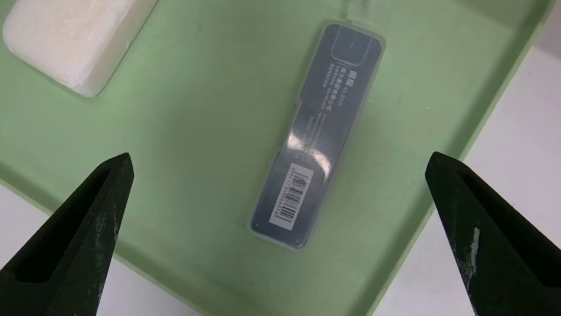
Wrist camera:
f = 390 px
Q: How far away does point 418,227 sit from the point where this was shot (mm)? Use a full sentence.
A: From the viewpoint of this photo, point 418,227 is 217 mm away.
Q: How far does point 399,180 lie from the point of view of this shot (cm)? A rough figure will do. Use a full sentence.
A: From where the picture was taken, point 399,180 is about 22 cm away.
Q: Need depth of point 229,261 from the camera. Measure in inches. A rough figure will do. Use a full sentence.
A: Seen from the camera, point 229,261 lies at a depth of 9 in.
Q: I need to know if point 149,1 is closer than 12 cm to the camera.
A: No.
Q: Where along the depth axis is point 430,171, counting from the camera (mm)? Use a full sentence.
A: Measured from the camera, point 430,171 is 122 mm away.
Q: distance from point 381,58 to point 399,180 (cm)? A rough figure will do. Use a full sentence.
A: A straight line from point 381,58 to point 399,180 would be 7 cm long.
